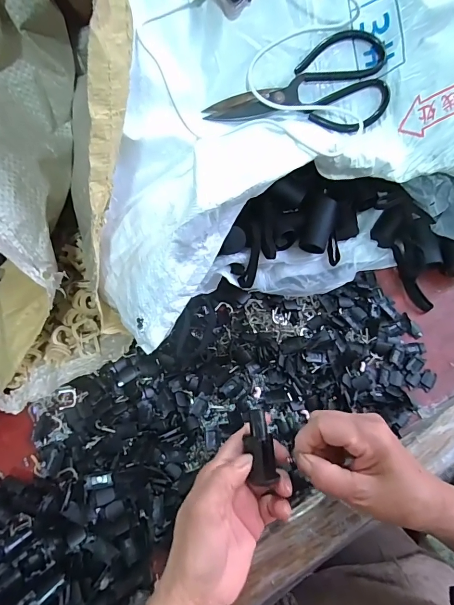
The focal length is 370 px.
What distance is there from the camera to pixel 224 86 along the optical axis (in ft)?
1.339

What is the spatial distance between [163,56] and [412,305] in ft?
1.276

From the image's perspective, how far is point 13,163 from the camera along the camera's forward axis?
29.9cm

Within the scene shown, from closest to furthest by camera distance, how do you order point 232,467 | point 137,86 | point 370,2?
point 232,467, point 137,86, point 370,2

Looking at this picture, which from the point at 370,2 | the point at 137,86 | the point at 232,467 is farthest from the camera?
the point at 370,2

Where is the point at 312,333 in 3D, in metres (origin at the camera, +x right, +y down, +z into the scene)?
(0.095, 0.034, 0.410)

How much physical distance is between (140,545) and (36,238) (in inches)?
10.84

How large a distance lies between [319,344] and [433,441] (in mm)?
142

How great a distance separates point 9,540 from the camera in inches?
12.09

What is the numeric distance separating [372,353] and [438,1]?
0.373m

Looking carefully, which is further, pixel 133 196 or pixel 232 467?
pixel 133 196

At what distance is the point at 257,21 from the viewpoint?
387 millimetres

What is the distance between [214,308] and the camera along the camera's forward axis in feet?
1.390

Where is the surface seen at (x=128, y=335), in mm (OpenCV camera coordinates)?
(-99, 33, 367)

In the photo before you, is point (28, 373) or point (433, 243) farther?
point (433, 243)

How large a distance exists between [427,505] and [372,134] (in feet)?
1.209

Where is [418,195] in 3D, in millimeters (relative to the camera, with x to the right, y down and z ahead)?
(219, -123, 420)

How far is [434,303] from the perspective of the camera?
441 millimetres

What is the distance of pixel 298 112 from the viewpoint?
0.423 m

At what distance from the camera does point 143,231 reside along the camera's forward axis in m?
0.349

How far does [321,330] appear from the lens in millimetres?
407

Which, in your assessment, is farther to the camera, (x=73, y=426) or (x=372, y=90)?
(x=372, y=90)

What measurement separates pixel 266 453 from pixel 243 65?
0.394 m
